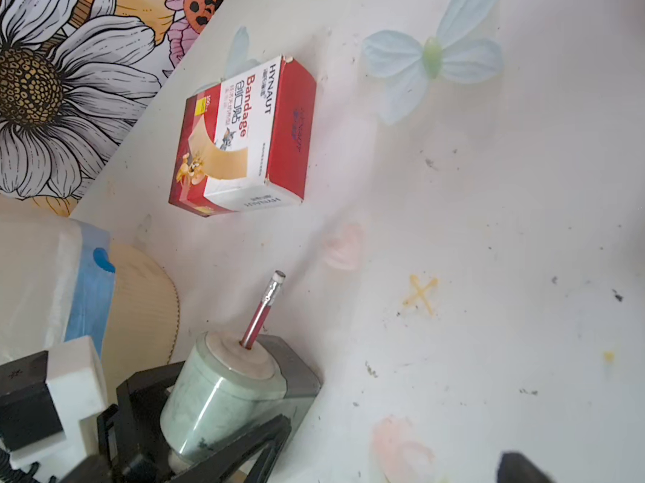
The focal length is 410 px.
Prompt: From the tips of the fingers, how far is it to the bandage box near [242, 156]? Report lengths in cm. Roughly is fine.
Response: 26 cm away.

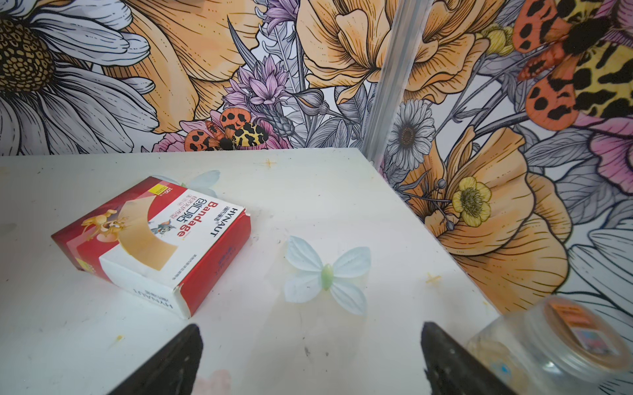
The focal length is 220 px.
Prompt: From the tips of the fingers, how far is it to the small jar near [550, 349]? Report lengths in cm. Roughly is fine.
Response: 14 cm away.

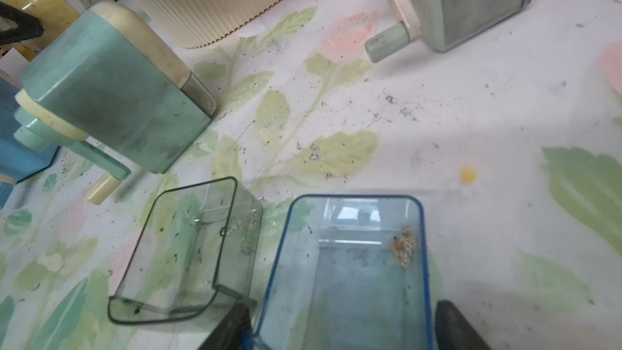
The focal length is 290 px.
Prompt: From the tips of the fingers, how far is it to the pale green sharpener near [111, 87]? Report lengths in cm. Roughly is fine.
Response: 16 cm away.

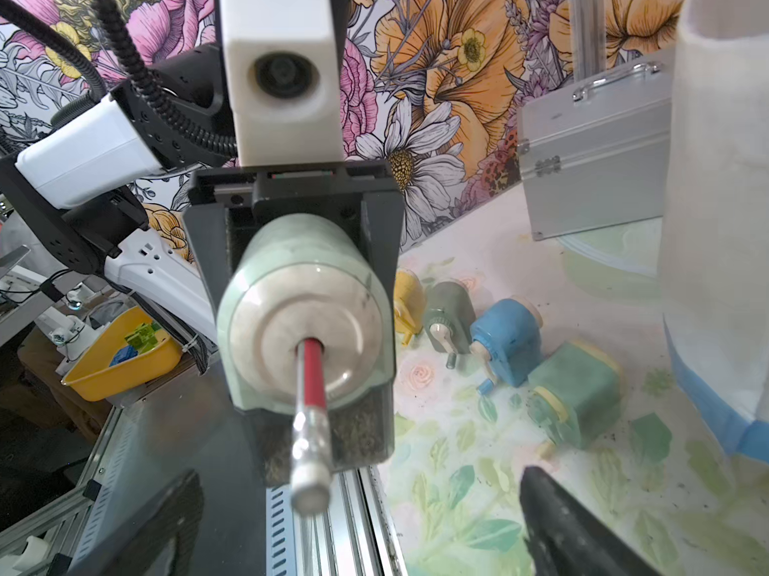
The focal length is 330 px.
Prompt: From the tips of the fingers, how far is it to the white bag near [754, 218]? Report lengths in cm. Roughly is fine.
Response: 22 cm away.

